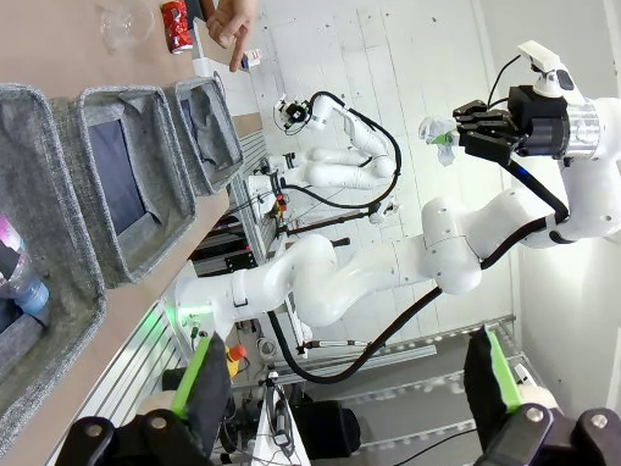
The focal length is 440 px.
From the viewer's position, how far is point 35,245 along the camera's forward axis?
368mm

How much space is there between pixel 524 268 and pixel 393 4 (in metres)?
2.508

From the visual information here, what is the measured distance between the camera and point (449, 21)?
3260 millimetres

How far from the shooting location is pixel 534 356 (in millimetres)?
3503

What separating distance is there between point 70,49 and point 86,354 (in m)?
0.400

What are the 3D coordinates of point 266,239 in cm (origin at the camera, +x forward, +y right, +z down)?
(225.7, -22.4, 3.5)

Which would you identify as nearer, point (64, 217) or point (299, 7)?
point (64, 217)

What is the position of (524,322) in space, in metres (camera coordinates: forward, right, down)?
(3.663, 1.941, 0.823)

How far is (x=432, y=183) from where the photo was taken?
143.84 inches

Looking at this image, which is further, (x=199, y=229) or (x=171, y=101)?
(x=199, y=229)

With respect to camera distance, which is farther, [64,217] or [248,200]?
[248,200]

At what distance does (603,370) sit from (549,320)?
0.776 meters

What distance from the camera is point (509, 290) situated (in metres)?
3.852

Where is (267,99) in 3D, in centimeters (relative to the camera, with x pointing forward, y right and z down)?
(354.5, -35.7, -110.4)

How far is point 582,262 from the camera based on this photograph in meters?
2.563

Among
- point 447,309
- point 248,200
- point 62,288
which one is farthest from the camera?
point 447,309

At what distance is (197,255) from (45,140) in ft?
6.864

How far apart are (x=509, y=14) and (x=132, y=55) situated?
300.9 centimetres

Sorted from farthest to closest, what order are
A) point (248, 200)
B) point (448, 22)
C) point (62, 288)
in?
point (448, 22), point (248, 200), point (62, 288)

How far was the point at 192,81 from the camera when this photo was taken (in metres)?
0.816

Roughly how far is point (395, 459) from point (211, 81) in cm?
299.5

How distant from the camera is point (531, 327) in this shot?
3526mm

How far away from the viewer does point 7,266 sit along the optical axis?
294mm
